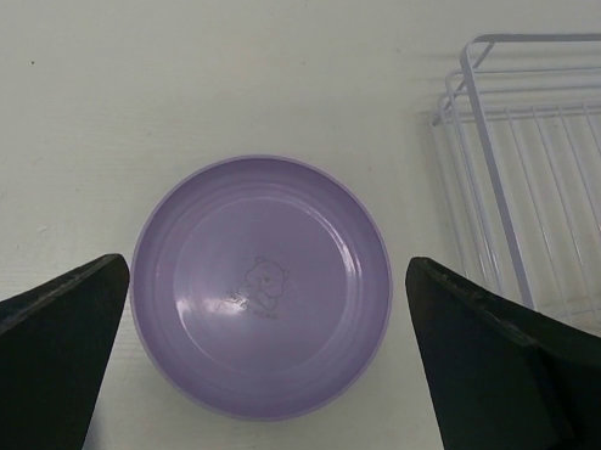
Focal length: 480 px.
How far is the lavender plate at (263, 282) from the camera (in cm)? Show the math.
Actual size ~ 19.8 cm
Edge pixels: (262, 157), (262, 418)
Size in pixels = 418 - 157 = 261 px
Depth = focal length * actual size / size in pixels = 480 * 19.8 / 261 = 36.4 cm
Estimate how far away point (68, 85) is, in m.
0.392
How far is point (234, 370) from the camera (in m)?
0.355
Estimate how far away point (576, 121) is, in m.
0.483
